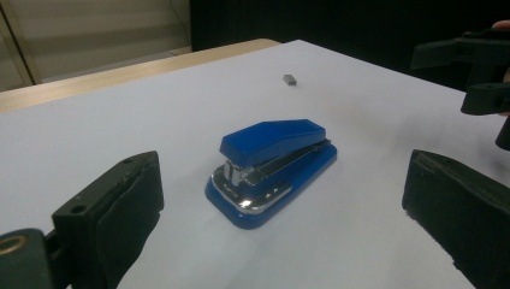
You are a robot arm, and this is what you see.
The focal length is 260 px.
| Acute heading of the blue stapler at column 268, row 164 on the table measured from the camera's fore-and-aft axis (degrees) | 42 |
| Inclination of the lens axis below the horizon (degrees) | 37 |
